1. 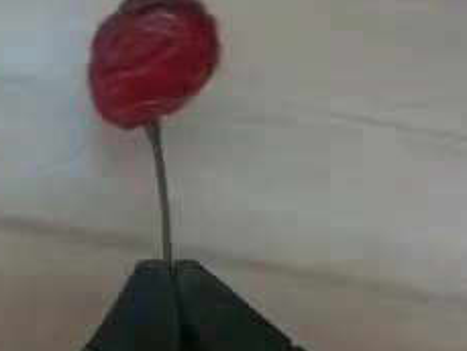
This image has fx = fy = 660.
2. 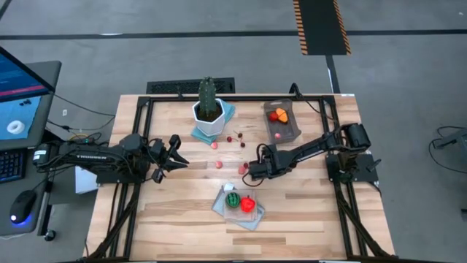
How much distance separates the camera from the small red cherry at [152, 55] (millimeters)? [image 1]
101
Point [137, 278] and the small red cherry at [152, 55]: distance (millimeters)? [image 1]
34
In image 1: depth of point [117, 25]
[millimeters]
103
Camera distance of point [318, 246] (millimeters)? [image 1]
128
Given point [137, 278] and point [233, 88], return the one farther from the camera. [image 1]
point [233, 88]
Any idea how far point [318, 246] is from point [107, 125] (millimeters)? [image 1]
45
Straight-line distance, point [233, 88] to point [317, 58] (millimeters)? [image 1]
17
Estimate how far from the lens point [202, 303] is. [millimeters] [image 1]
89
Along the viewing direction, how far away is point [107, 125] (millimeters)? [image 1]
121
